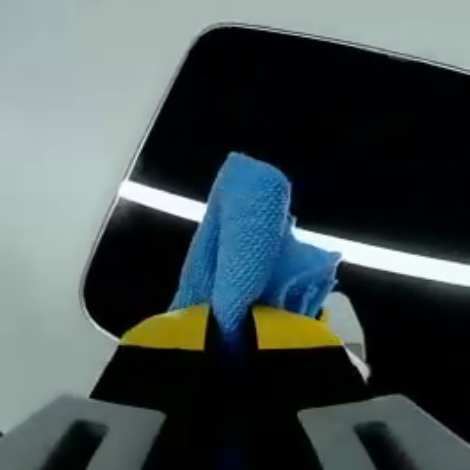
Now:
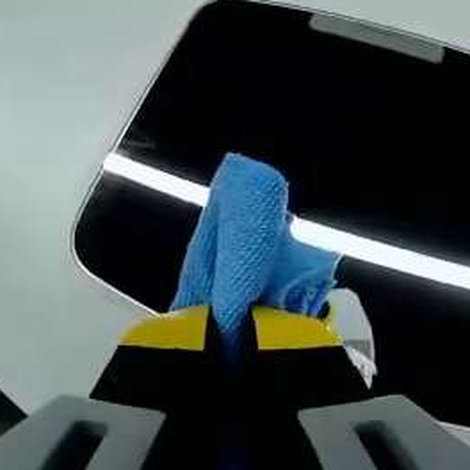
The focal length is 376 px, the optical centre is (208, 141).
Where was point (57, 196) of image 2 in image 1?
[62, 239]
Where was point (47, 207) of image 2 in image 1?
[52, 251]
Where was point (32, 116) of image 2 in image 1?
[27, 154]
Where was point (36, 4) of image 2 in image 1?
[21, 32]
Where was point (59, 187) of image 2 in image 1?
[63, 230]
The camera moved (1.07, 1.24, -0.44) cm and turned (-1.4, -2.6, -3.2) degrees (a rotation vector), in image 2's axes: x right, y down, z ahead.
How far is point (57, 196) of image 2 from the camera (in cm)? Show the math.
Same point in image 1: (62, 239)
Lens distortion: too large to triangulate
Depth ≈ 18.0 cm
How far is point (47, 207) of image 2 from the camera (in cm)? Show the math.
Same point in image 1: (52, 251)
Lens distortion: too large to triangulate
Depth ≈ 17.9 cm
